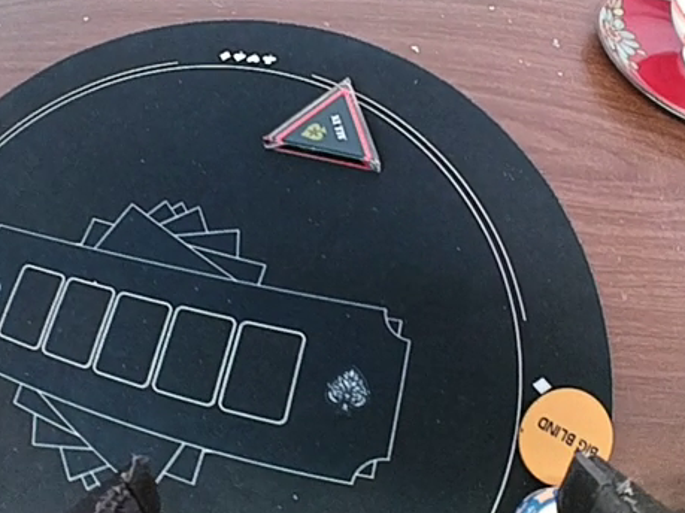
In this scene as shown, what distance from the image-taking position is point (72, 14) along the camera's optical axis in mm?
369

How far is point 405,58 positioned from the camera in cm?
32.3

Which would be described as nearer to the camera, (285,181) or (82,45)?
(285,181)

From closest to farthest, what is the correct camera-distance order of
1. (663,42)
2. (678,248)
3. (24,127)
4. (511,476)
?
(511,476) < (678,248) < (24,127) < (663,42)

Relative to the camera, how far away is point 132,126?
11.97 inches

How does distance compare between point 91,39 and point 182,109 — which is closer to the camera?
point 182,109

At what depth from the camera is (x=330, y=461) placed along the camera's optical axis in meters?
0.218

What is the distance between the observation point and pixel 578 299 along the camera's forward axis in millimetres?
247

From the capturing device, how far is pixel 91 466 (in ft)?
0.705

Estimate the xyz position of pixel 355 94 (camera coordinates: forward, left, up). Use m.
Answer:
(0.309, -0.008, 0.102)

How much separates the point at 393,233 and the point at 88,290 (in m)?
0.170

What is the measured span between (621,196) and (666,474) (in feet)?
0.546

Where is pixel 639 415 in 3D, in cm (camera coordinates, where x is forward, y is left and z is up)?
(22.2, -15.2, -8.4)

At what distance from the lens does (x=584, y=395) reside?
0.727 ft

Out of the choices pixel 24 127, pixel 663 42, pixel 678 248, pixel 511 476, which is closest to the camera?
pixel 511 476

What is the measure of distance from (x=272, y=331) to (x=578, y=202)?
0.620ft

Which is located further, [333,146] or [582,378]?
[333,146]

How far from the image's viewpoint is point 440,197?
27.6 centimetres

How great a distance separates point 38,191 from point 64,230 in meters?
0.042

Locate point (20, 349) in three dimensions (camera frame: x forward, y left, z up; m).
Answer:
(0.240, 0.179, -0.054)

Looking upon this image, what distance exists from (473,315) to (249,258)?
0.118m

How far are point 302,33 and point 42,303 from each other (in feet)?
0.818

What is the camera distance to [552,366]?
233mm
